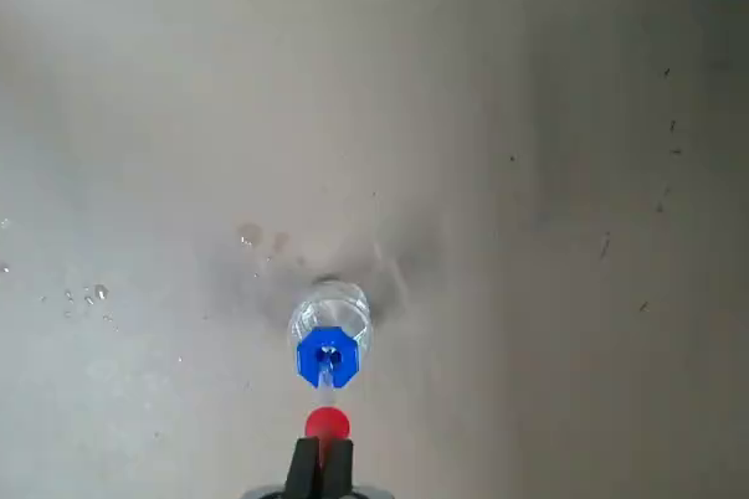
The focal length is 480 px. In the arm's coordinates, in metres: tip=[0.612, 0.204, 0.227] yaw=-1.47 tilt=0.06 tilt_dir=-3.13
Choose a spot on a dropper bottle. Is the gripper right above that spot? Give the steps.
Dropper bottle: pixel (326, 337)
Going straight down, the gripper lands at: (339, 354)
Offset right in the image ~ -0.008 m
Offset up in the image ~ 0.010 m
Image right, in the arm's axes = (cos(yaw), sin(yaw)) = (cos(-1.47), sin(-1.47)) = (0.101, -0.995)
Image up, in the arm's axes = (-sin(yaw), cos(yaw)) = (0.995, 0.101)
Move = offset right * image right + offset up * image up = -0.008 * (0.101, -0.995) + 0.010 * (0.995, 0.101) = (0.009, 0.009) m
Goal = tip + move = (0.612, 0.204) + (0.009, 0.009) = (0.621, 0.213) m
Length of the move = sqrt(0.009**2 + 0.009**2) = 0.013 m
Lined up (within 0.02 m)? 0.013 < 0.02, so yes
